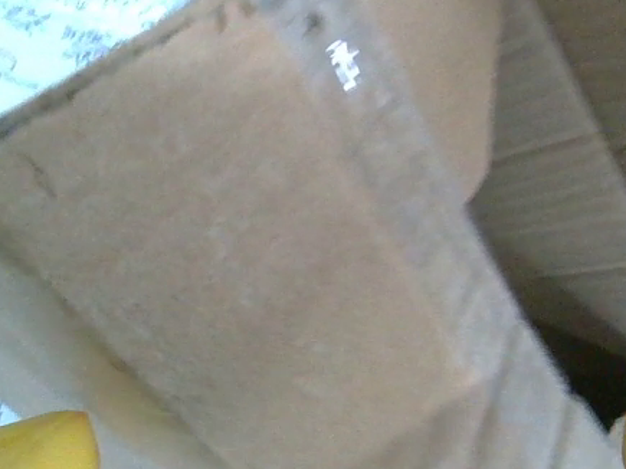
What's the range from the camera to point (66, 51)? Around 23.1 centimetres.
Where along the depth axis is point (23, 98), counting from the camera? Around 21.8 centimetres.
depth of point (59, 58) Around 22.9 centimetres.
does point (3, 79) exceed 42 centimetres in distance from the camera No.
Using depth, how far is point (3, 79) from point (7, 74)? Around 0.3 centimetres.
